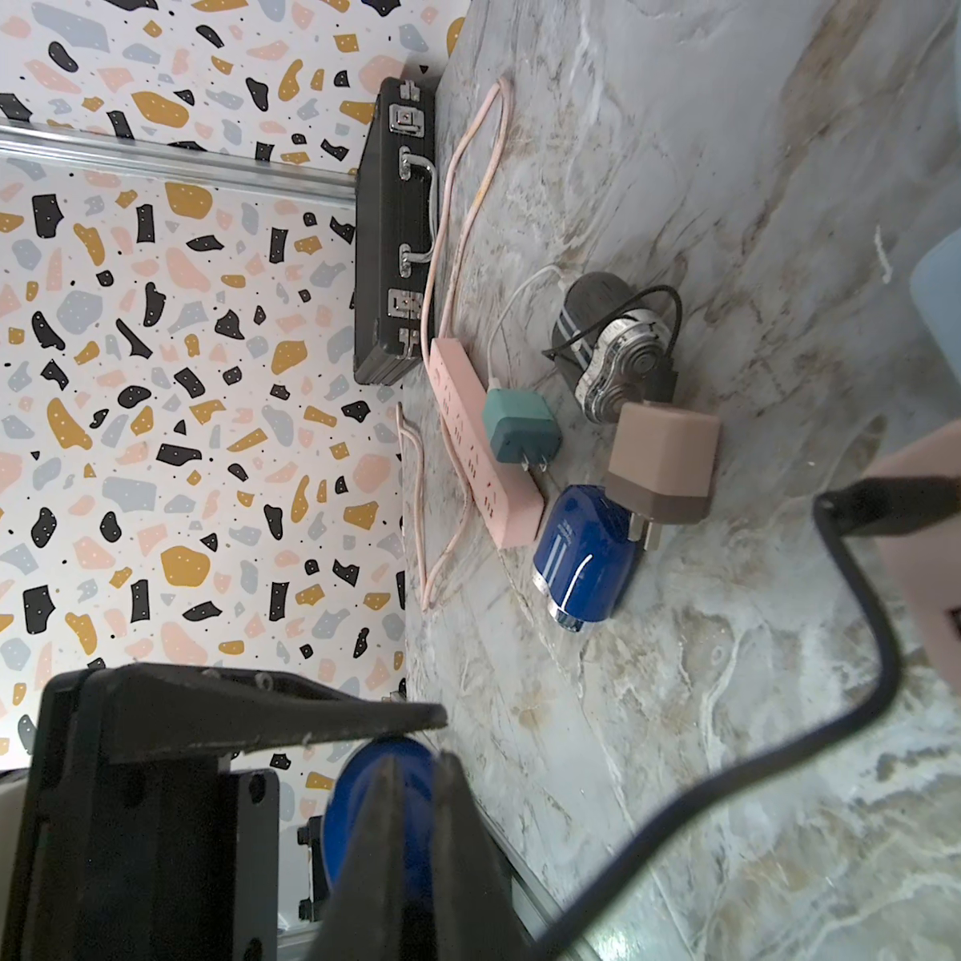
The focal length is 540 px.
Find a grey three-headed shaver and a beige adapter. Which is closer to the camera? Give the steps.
Grey three-headed shaver: at (611, 349), depth ≈ 25.1 cm
Beige adapter: at (665, 466), depth ≈ 22.4 cm
Comparison: 22.4 < 25.1
Closer: beige adapter
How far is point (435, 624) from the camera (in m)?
0.61
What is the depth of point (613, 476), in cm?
25.4
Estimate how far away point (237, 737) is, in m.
0.12
